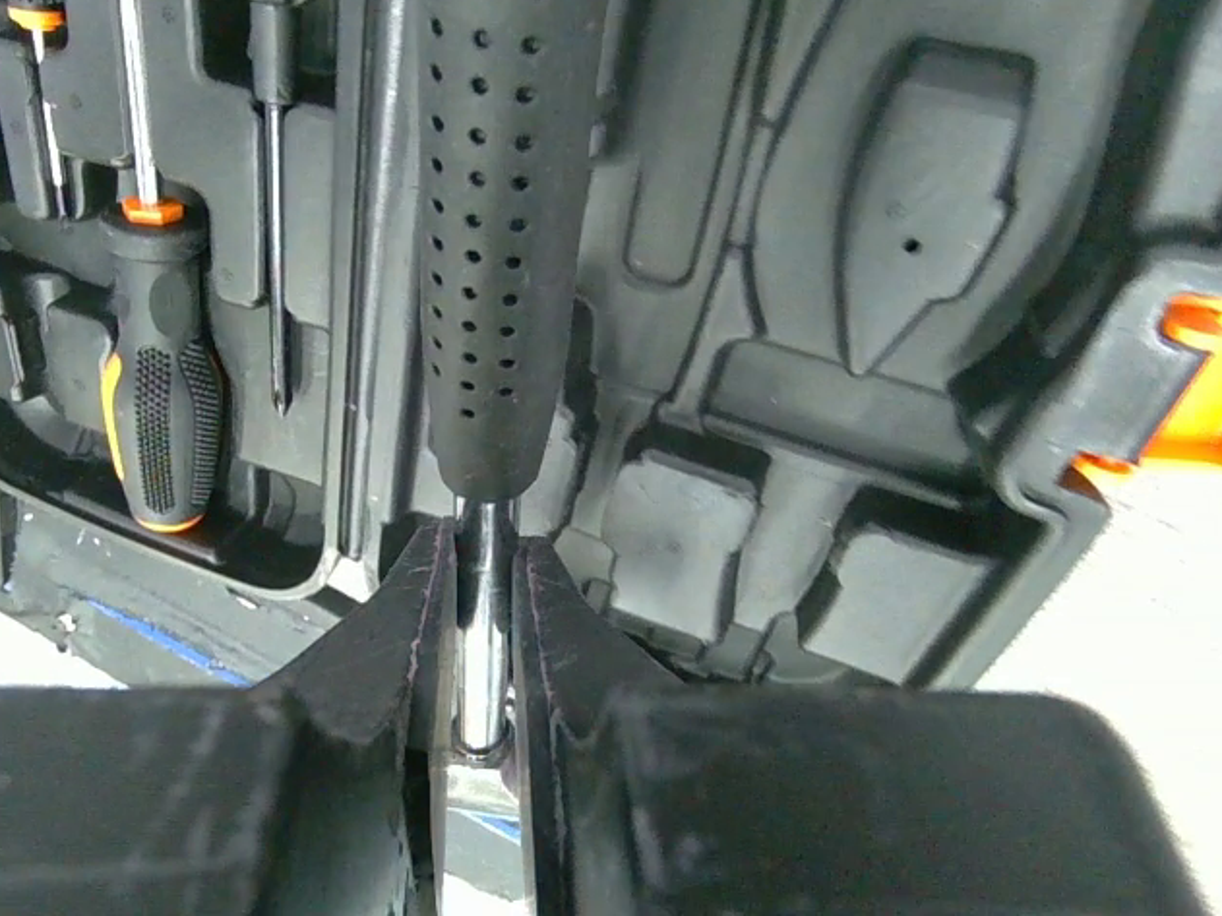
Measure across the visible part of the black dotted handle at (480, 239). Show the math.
Physical span ~ 1.7 cm
Opposite edges: (425, 236), (577, 246)
Apparent span = sqrt((577 - 425)**2 + (246 - 236)**2) = 152 px
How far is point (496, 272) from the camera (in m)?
0.095
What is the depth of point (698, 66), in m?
0.153
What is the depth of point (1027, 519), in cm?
16.3
